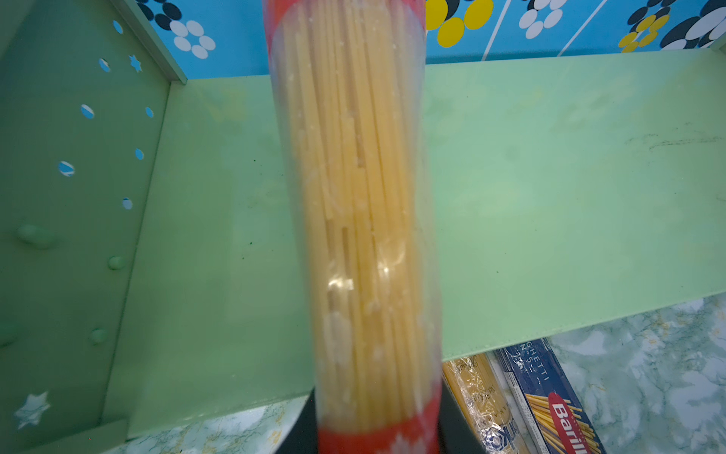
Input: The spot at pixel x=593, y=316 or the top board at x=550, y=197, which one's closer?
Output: spot at pixel x=593, y=316
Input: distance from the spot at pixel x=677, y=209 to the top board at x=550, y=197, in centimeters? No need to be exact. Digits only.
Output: 9
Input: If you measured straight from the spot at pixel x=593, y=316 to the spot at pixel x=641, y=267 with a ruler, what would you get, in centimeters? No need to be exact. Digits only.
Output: 5
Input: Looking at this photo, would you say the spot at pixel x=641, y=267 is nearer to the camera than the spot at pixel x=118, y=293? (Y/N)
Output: N.
